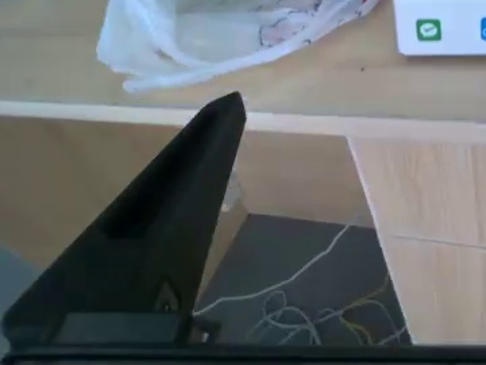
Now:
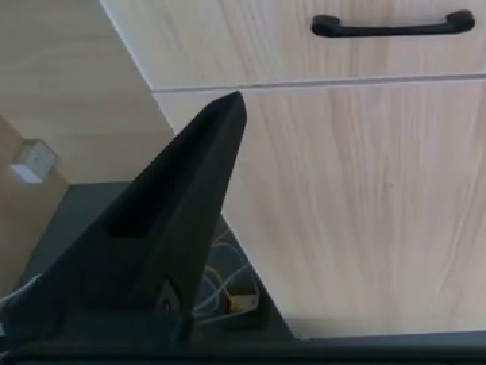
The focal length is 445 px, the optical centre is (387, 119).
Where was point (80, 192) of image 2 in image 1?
[257, 222]
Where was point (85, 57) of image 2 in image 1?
hidden
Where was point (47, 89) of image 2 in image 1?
[250, 140]
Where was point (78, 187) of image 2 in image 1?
[256, 216]
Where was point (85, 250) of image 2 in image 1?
on the gripper
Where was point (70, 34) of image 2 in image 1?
hidden
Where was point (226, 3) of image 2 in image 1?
[482, 183]
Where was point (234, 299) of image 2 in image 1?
hidden
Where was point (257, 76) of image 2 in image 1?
out of view
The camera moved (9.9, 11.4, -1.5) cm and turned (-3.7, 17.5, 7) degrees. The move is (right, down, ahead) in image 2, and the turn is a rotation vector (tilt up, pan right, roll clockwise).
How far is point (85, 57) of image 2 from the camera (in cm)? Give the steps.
In image 1: hidden, so can't triangulate
Depth ≈ 94.3 cm
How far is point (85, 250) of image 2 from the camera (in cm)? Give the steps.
In image 1: it moves with the camera, so can't triangulate
Depth ≈ 6.9 cm
